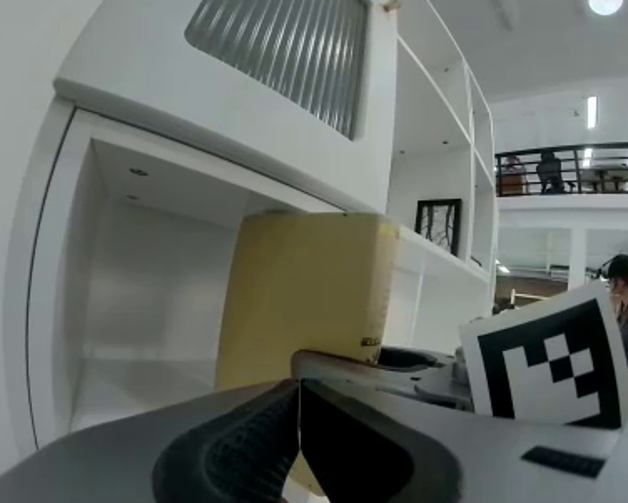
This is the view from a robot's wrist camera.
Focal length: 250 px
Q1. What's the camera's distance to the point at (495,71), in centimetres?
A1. roughly 361.6 cm

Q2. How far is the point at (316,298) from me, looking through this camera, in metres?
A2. roughly 0.177 m

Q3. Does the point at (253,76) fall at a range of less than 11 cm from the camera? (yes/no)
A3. no

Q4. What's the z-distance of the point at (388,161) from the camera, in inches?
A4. roughly 10.8 in

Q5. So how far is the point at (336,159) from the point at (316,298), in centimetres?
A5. roughly 12.5 cm

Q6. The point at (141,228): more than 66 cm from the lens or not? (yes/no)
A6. no

